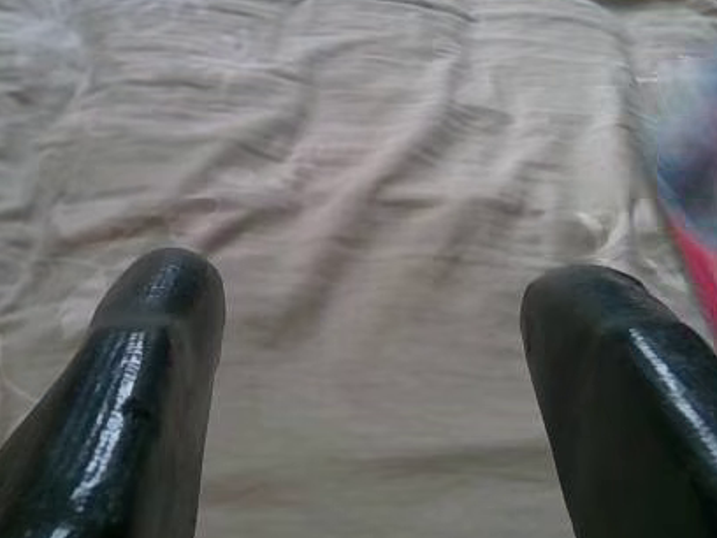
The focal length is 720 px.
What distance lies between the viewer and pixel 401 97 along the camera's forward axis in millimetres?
468

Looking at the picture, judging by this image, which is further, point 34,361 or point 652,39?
point 652,39

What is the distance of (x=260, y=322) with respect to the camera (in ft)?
1.066

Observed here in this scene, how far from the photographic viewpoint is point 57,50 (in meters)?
0.430

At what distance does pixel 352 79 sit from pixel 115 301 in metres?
0.410

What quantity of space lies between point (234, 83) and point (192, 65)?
0.031 metres

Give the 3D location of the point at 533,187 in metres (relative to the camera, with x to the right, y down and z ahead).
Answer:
(0.104, -0.049, 0.427)

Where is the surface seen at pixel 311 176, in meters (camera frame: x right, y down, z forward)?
(-0.027, -0.052, 0.396)

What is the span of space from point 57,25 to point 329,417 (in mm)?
324

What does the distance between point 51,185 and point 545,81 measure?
0.350m

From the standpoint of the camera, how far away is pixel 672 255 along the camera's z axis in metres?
0.408

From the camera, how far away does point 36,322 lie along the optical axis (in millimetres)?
302

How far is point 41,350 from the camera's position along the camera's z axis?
29.4 cm

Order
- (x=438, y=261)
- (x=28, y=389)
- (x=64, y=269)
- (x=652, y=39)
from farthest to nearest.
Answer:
(x=652, y=39)
(x=438, y=261)
(x=64, y=269)
(x=28, y=389)

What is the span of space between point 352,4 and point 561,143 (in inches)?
7.75

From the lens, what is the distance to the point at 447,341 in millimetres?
339

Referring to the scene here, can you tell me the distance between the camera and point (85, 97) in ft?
1.331

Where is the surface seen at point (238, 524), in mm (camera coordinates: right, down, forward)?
(-46, 97, 265)

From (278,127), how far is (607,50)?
30.5cm

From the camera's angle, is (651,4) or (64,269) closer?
(64,269)

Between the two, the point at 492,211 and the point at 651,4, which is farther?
the point at 651,4

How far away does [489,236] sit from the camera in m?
0.391

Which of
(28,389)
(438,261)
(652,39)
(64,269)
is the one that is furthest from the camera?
(652,39)
